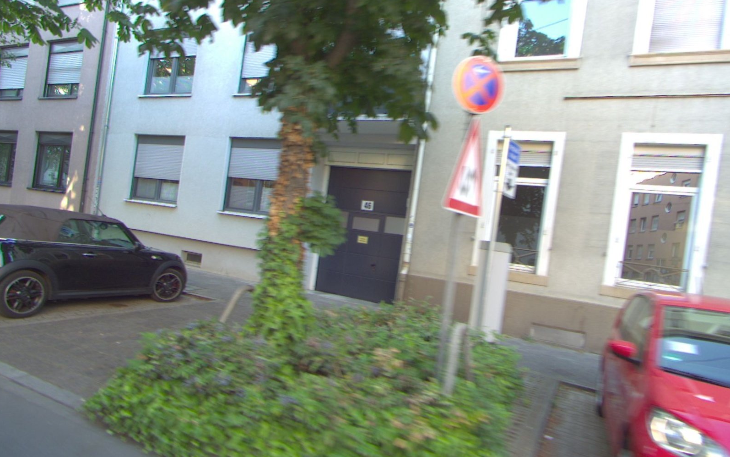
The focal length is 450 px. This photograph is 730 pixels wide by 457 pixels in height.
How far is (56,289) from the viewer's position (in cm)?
643

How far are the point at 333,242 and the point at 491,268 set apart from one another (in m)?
2.98

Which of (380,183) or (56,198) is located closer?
(380,183)

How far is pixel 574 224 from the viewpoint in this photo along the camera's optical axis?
8.21 metres

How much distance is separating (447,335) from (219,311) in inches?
166

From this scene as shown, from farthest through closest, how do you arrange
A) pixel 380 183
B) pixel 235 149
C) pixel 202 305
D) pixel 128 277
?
pixel 235 149 > pixel 380 183 > pixel 202 305 > pixel 128 277

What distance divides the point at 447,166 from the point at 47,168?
1488 centimetres

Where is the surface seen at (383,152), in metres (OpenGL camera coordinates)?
(0.44, 1.69, -10.66)

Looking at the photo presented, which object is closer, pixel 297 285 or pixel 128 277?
pixel 297 285

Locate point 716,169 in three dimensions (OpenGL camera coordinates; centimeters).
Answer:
(581, 93, -735)

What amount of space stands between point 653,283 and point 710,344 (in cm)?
364

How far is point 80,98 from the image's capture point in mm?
15059

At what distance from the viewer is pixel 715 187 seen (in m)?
7.32

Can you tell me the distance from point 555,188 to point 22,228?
27.9 ft

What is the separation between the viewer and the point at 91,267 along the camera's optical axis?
271 inches

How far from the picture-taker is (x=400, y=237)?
1042 cm

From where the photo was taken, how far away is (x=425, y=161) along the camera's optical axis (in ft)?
31.7

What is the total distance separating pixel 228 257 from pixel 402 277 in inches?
199

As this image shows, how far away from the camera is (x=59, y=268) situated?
6461mm

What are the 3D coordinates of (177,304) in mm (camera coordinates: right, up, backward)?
(-3407, -1337, -8261)

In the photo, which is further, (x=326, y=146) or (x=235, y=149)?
(x=235, y=149)

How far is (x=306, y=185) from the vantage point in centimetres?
399

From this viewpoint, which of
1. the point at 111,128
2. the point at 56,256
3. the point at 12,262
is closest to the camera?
the point at 12,262
